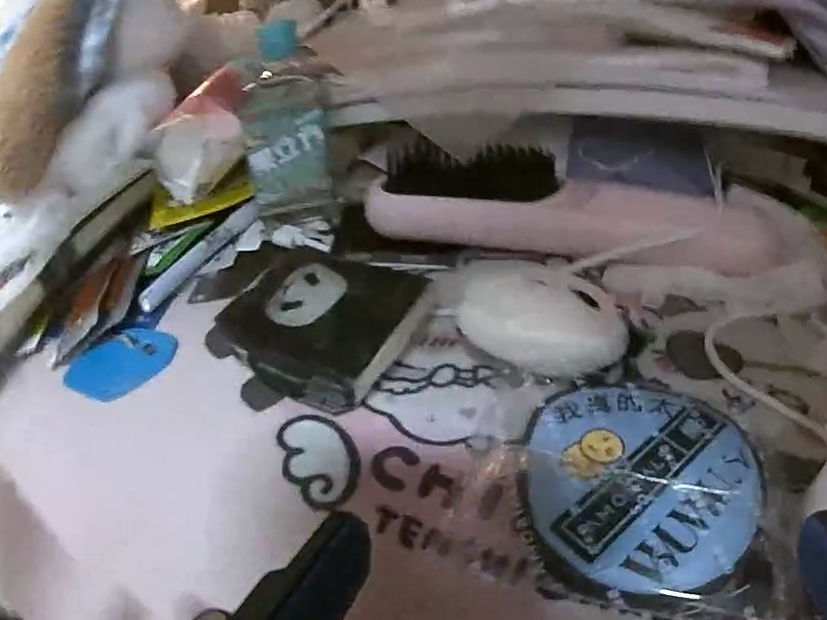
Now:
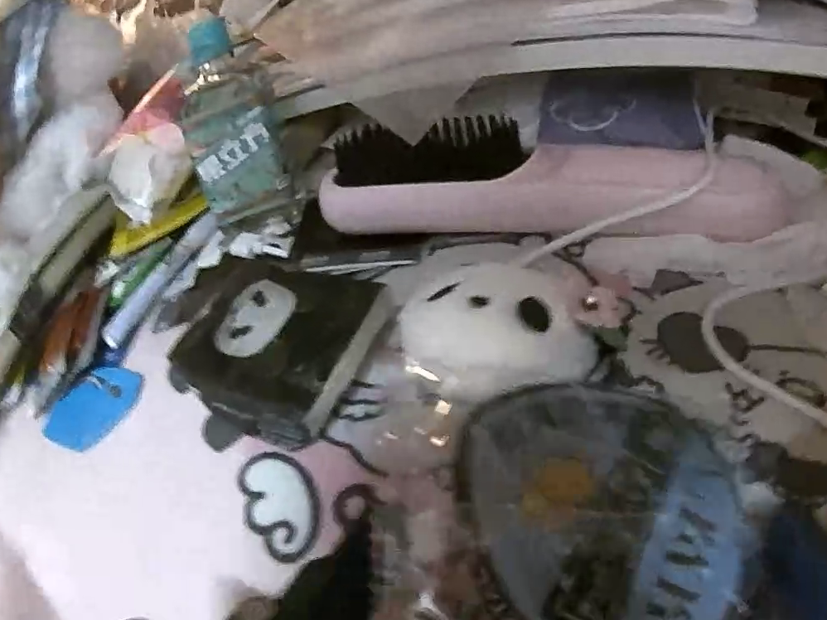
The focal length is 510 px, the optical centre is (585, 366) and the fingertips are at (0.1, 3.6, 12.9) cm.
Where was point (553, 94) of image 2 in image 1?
[580, 137]
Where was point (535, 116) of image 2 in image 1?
[565, 153]
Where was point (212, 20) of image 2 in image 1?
[274, 22]
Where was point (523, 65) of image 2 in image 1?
[560, 105]
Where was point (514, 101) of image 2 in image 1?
[545, 138]
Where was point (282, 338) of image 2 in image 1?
[334, 314]
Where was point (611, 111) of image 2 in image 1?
[632, 156]
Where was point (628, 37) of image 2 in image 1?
[653, 91]
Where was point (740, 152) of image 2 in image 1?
[743, 201]
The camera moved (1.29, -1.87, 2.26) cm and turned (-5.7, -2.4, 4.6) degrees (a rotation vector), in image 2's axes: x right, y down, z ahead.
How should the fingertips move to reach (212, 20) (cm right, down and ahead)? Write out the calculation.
In image 1: (274, 22)
Lens distortion: too large to triangulate
Depth ~ 14.1 cm
Right of the camera ~ -16.8 cm
Down from the camera ~ -15.6 cm
From the fingertips = (right, down, depth) - fingertips = (-16.8, -15.6, 14.1) - (0.1, 3.6, 12.9) = (-16.9, -19.2, 1.2) cm
Between the fingers? no
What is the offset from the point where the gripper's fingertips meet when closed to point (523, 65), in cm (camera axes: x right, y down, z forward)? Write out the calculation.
In image 1: (560, 105)
Lens distortion: too large to triangulate
Depth ~ 18.1 cm
Right of the camera ~ -2.5 cm
Down from the camera ~ -12.3 cm
From the fingertips = (right, down, depth) - fingertips = (-2.5, -12.3, 18.1) - (0.1, 3.6, 12.9) = (-2.6, -15.9, 5.2) cm
Between the fingers? no
